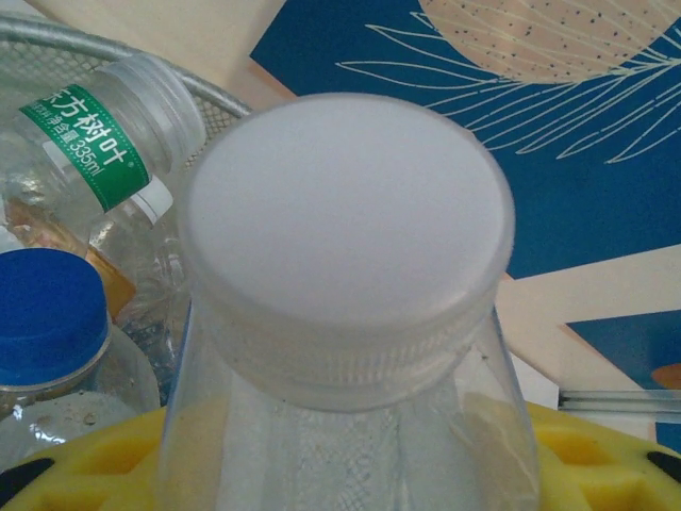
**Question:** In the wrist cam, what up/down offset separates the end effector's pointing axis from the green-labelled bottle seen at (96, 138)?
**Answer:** up: 0.048 m

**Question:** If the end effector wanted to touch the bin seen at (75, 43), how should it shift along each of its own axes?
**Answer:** left: 0.099 m, then up: 0.076 m, then forward: 0.099 m

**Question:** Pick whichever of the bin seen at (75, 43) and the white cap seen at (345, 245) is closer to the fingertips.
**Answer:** the white cap

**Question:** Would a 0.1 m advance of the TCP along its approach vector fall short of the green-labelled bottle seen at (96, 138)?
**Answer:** no

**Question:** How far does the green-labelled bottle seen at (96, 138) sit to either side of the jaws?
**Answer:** left: 0.079 m

